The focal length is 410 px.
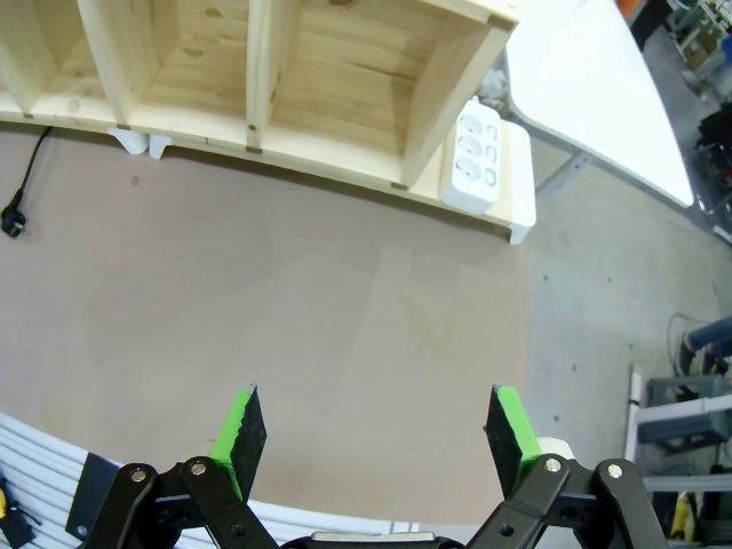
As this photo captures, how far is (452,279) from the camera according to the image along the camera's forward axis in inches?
22.24

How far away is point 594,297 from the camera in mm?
1794

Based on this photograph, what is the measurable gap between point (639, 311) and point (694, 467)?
0.997 meters

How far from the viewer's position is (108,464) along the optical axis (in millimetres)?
392

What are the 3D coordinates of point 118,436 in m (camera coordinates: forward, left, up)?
(0.397, 0.289, -0.178)

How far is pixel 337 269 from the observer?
1.738 ft

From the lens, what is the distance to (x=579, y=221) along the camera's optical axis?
192.7 centimetres

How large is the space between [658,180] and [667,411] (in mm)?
1183

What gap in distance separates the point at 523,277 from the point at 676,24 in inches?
239.23

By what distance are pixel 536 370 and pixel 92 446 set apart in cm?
159.3

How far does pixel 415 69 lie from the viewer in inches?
21.19

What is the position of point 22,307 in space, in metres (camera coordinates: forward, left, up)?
(0.406, 0.451, -0.031)

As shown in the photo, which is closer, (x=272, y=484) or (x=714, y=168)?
(x=272, y=484)

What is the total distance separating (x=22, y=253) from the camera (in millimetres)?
425

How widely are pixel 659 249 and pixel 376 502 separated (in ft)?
8.013

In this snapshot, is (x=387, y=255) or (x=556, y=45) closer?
(x=387, y=255)

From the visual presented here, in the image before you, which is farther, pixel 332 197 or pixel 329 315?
pixel 332 197

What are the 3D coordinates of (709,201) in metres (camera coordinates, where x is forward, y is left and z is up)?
(2.513, -2.824, 0.669)

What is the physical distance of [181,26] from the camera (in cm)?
48.0

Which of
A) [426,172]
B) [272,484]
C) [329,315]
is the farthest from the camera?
[426,172]

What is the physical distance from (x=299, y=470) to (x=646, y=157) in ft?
3.376

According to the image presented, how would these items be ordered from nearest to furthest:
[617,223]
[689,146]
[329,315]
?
[329,315] < [617,223] < [689,146]

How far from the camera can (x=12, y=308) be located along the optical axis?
401 millimetres
